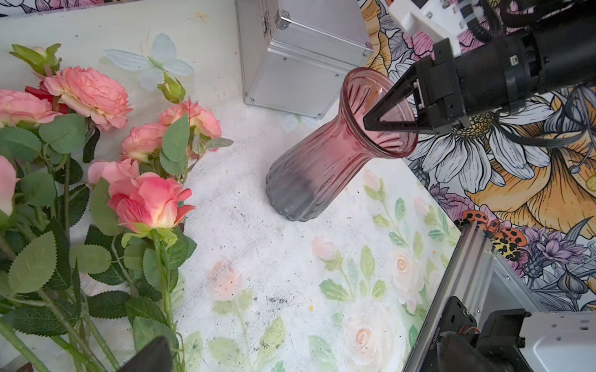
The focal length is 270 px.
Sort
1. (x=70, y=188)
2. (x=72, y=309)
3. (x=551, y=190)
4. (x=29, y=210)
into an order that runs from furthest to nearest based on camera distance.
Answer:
1. (x=551, y=190)
2. (x=70, y=188)
3. (x=29, y=210)
4. (x=72, y=309)

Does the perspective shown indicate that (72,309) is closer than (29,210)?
Yes

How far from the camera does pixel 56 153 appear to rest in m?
0.299

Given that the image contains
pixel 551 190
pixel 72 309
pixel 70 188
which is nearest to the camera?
pixel 72 309

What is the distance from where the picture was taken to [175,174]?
332 mm

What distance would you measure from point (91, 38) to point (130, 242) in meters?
0.300

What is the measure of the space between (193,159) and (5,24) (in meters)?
0.275

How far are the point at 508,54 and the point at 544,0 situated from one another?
0.037 metres

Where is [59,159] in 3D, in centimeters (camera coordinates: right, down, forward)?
(-25.2, -2.5, 30.3)

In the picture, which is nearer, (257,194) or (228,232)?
(228,232)

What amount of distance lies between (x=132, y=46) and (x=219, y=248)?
1.060 feet

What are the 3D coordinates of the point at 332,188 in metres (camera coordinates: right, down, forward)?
(0.045, 0.004, 0.357)

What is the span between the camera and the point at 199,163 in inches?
16.03

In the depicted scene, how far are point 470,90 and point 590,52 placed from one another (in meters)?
0.079

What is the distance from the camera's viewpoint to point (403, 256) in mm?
504

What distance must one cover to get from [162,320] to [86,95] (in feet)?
0.758

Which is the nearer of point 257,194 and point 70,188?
point 70,188

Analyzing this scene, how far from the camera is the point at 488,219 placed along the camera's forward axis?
0.620 meters

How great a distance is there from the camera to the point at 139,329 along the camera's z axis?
0.243m

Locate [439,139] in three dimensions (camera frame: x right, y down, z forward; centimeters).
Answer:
(32.1, -9.7, 61.2)

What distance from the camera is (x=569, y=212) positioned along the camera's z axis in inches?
20.11

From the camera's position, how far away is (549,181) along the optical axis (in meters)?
0.510

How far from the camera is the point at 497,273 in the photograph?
0.606m
